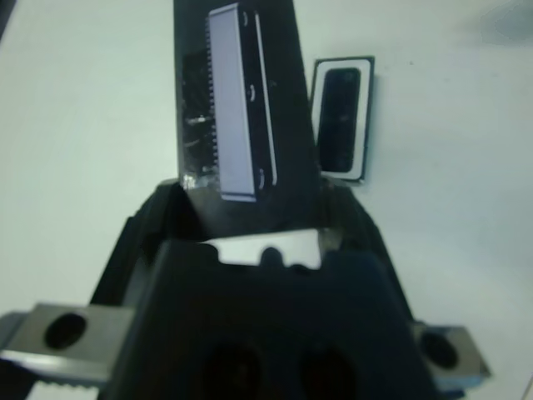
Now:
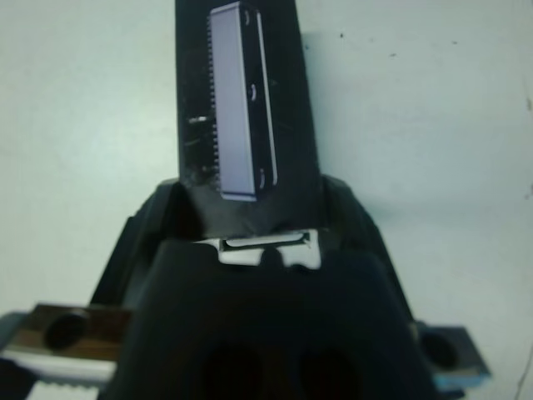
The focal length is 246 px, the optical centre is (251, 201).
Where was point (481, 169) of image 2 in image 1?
[509, 164]
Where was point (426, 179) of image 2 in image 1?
[462, 164]
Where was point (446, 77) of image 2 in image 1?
[486, 96]
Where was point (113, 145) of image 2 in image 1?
hidden
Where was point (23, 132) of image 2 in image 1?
hidden
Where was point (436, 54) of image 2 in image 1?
[479, 81]
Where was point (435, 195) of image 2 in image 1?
[468, 177]
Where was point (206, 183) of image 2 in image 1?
moved
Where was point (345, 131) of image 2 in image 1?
[403, 122]
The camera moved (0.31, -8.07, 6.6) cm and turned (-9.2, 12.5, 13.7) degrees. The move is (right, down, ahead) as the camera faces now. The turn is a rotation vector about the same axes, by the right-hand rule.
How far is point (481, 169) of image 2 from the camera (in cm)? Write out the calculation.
Same point in image 1: (509, 164)
Lens distortion: too large to triangulate
Depth ≈ 14.0 cm
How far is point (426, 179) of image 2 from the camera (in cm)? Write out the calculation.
Same point in image 1: (462, 164)
Lens distortion: small
With the camera's turn undone = (462, 164) rotated by (9.2, -12.5, -13.7) degrees = (373, 91)
Disparity in y = 91 - 179 = -88 px
Pixels from centre = 91 - 201 = -110 px
Depth = (focal length · move down - pixels from centre · move ahead) / disparity = (246 · (-8.07) - (-110) · 6.6) / (-88) = (-1985.22 - (-726)) / (-88) = -1259.22 / (-88) = 14.3 cm
